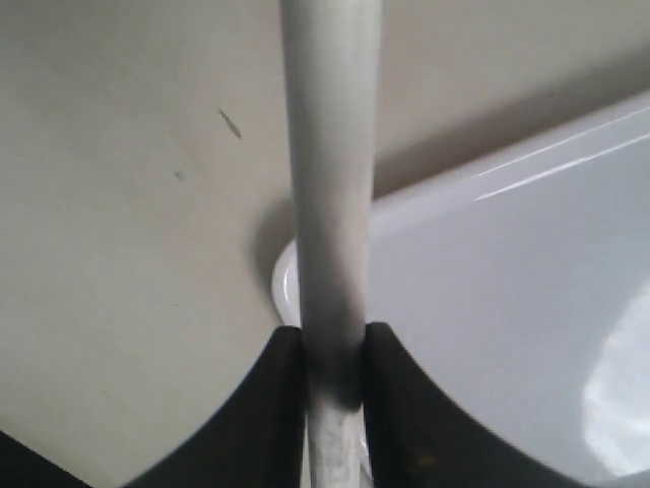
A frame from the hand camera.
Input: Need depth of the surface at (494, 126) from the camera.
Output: 19.9 cm
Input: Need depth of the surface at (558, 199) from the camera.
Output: 20.2 cm
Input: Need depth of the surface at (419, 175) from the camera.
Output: 20.7 cm
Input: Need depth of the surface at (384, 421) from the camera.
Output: 8.6 cm
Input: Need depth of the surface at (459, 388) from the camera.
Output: 23.3 cm
